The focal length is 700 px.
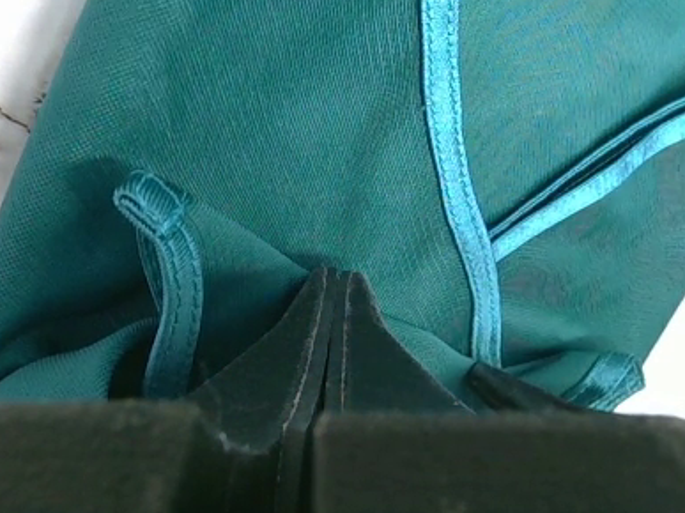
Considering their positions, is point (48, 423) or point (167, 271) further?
point (167, 271)

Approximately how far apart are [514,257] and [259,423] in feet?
0.415

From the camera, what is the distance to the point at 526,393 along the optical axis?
0.602ft

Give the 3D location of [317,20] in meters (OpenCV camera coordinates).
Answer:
(-0.005, -0.043, 0.124)

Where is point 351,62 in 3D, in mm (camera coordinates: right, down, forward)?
(2, -38, 132)

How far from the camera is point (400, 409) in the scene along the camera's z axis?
0.257 ft

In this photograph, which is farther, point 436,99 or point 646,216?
point 646,216

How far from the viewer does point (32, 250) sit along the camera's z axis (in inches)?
4.39

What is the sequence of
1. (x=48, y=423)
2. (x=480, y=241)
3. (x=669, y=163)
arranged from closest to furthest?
(x=48, y=423), (x=480, y=241), (x=669, y=163)

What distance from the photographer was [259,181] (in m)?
0.133

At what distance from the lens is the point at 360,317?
0.114 metres

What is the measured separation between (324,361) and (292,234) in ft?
0.168

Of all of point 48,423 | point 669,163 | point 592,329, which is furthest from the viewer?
point 592,329

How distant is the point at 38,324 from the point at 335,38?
73 mm

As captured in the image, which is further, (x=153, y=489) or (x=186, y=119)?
(x=186, y=119)

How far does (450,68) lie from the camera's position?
0.144m

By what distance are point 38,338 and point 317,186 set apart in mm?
58

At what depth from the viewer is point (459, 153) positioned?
157 millimetres

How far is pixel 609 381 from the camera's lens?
222 millimetres

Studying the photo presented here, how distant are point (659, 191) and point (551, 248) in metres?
0.045

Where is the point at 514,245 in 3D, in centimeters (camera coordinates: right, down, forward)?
(4.5, -0.3, 18.2)

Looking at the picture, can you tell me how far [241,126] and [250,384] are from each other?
0.055m

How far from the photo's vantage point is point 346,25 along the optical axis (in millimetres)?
127
